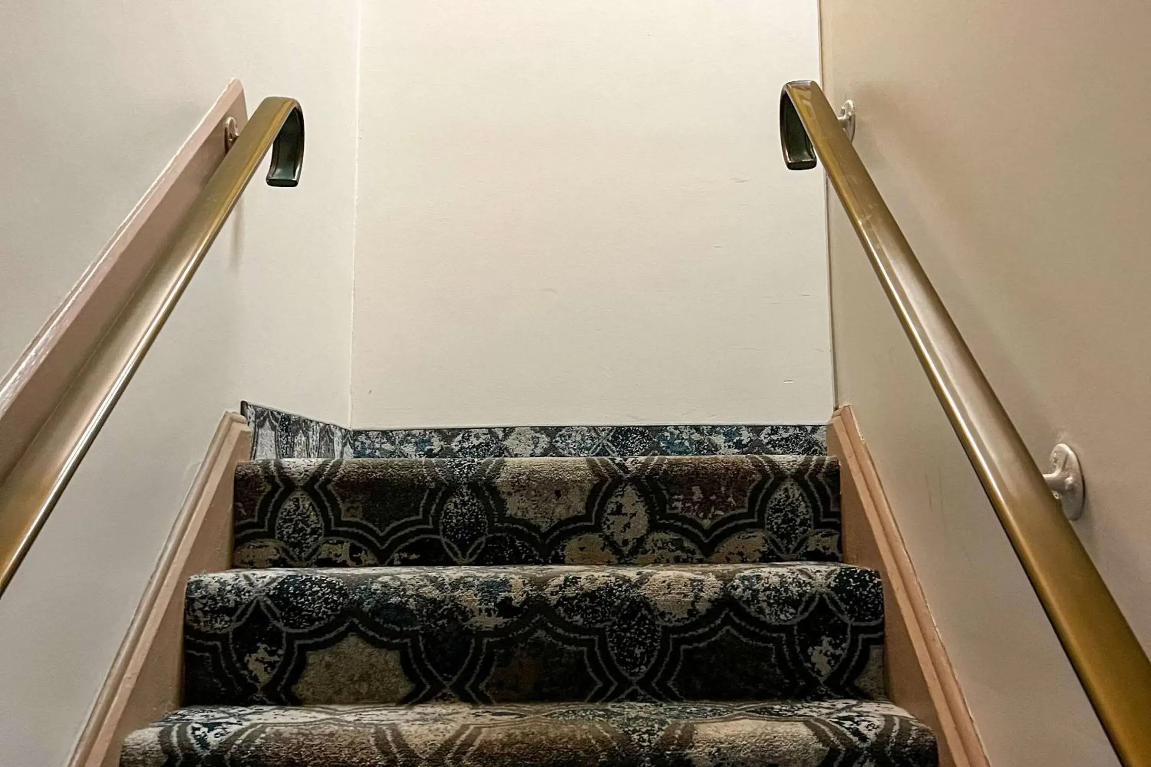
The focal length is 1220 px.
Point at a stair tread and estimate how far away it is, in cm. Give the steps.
Location: (535, 631)
Edge pixels: (190, 637), (881, 631)
Size in the image = √((881 − 190)² + (637 − 631)²) = 691 px
Real size ≈ 92.0 cm
Depth = focal length × real size ÷ size in the image = 1220 × 92.0 ÷ 691 = 162.4 cm
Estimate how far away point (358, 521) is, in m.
1.860
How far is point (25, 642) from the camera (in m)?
1.351
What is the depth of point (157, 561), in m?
1.658
